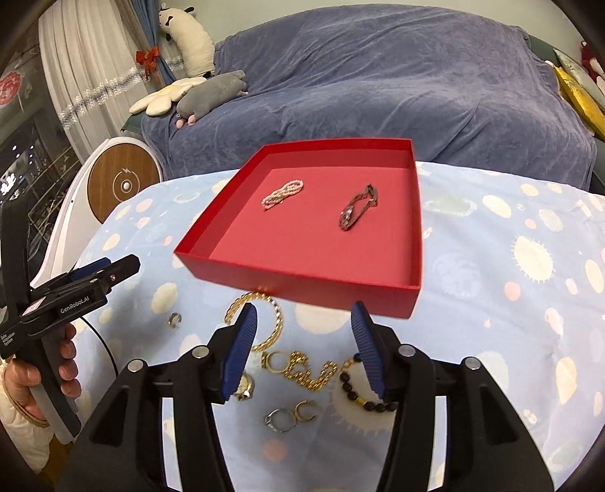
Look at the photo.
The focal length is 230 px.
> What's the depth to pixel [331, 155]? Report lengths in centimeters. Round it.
34 cm
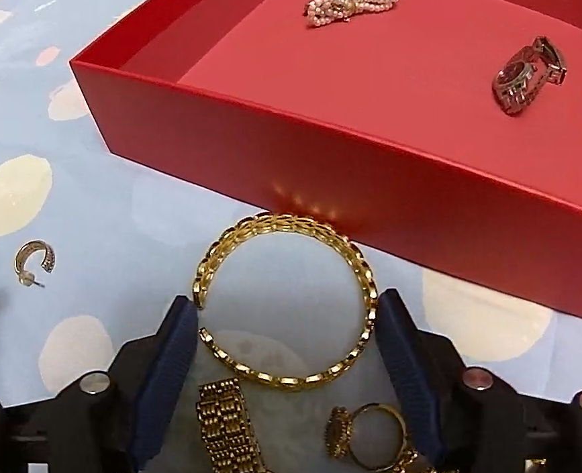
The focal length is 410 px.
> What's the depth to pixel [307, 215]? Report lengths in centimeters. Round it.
14 cm
